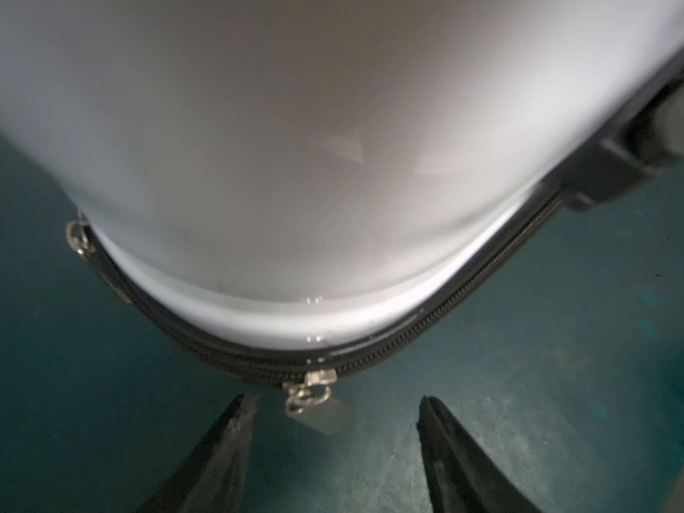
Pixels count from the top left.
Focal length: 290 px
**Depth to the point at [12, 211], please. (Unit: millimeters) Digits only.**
209

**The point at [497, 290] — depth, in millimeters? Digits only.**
228

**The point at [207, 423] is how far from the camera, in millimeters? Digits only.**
171

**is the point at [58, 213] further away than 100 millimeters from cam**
yes

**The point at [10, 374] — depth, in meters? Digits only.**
0.169

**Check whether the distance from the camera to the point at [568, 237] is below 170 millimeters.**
no

